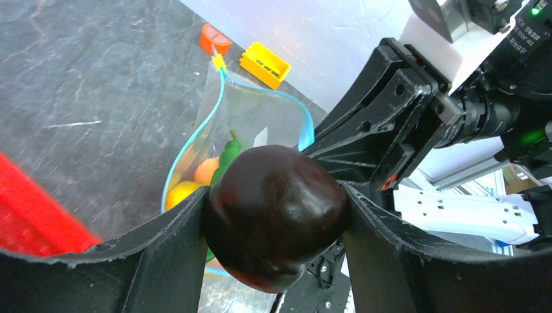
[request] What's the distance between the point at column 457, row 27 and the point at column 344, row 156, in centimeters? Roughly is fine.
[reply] My estimate is 11 cm.
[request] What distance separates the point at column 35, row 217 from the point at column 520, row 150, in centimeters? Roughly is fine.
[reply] Just about 35 cm.
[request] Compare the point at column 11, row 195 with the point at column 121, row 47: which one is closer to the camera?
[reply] Should be the point at column 11, row 195.
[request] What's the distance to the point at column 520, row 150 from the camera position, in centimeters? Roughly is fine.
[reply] It's roughly 24 cm from the lens.
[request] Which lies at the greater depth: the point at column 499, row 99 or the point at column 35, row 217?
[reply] The point at column 499, row 99 sits farther back.
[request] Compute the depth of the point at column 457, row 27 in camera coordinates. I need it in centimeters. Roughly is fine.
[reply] About 15 cm from the camera.
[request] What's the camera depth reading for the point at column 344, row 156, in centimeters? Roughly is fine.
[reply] About 22 cm.
